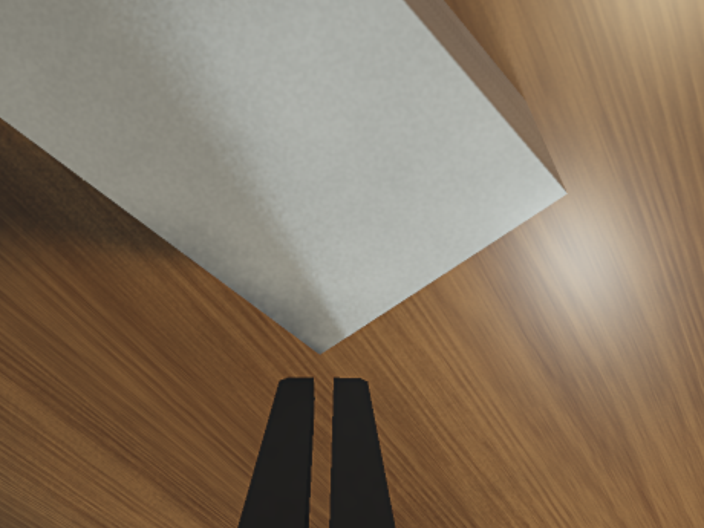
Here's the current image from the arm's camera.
Q1. what is distance between the surface at (625, 32) and the surface at (95, 35)
(in cm) Tell me briefly.
A1. Approximately 9.5 cm.

Q2. What is the depth value of the block at (267, 126)? (in cm) Tell me briefly.
A2. About 9.6 cm from the camera.

Q3. How far do you reckon the block at (267, 126) is from the surface at (444, 297)? (in cm) Answer in a sentence.
A3. That's roughly 8.2 cm.

Q4. How far into the scene is the surface at (363, 459), counting from the camera? (in cm) Tell me briefly.
A4. Close to 11.1 cm.

